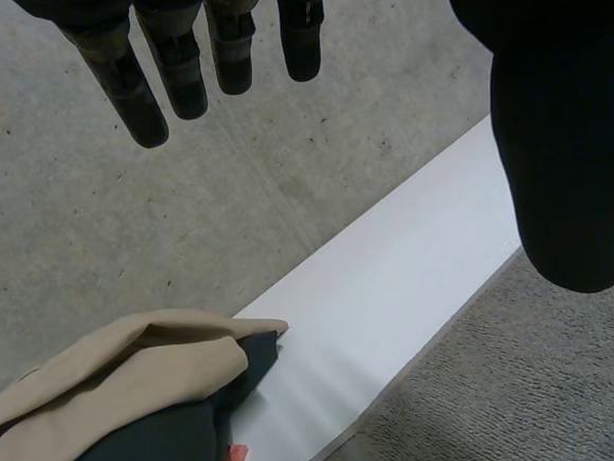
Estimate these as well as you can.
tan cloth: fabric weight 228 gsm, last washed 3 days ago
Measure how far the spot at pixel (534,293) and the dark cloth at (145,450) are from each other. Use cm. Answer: 28.4
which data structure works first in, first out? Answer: a queue
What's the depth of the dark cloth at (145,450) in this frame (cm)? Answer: 25.4
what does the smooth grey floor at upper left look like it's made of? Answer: It looks like concrete.
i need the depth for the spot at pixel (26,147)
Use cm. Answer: 53.7
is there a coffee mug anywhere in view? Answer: No, there's no mug in view.
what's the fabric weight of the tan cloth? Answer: 228 gsm
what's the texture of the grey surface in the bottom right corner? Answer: rough and speckled, like carpet
